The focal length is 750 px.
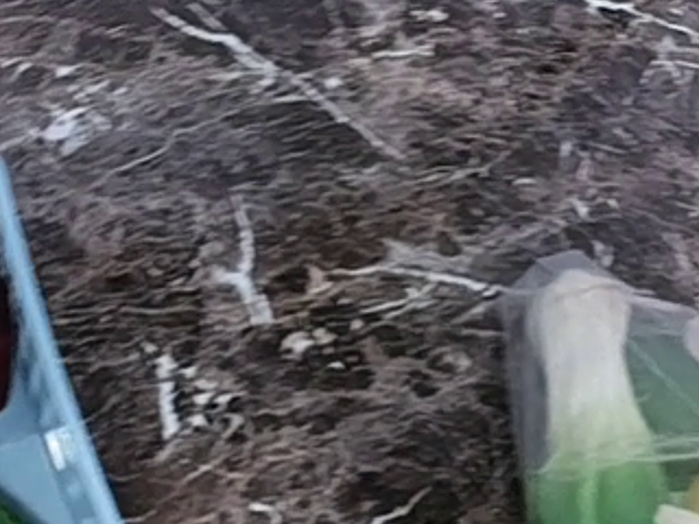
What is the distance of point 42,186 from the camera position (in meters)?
0.344

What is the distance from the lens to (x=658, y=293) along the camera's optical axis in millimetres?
481

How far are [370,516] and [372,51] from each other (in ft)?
0.903

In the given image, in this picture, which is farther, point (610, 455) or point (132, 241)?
point (132, 241)

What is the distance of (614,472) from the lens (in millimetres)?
311

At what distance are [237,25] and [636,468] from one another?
32.2 centimetres

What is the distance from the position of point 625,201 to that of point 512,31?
148 millimetres

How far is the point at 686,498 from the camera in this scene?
285 millimetres

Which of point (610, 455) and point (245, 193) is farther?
point (245, 193)

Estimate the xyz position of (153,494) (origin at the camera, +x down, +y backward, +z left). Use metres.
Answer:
(0.103, -0.315, 0.087)

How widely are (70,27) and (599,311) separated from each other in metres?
0.322

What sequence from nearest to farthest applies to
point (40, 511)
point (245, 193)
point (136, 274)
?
point (40, 511)
point (136, 274)
point (245, 193)

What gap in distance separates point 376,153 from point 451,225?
0.060 m

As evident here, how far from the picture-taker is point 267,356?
1.180 feet

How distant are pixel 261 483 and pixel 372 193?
17.1cm

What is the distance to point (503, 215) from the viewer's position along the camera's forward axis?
44.9 cm

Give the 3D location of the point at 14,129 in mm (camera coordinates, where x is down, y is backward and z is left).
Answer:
(-64, -346, 168)

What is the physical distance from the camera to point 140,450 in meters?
0.320

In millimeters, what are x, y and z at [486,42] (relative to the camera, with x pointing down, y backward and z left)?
(-152, -500, -94)

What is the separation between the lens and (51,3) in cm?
37.8

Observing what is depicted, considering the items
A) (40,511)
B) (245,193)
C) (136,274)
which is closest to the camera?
(40,511)

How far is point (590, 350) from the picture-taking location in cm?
36.5
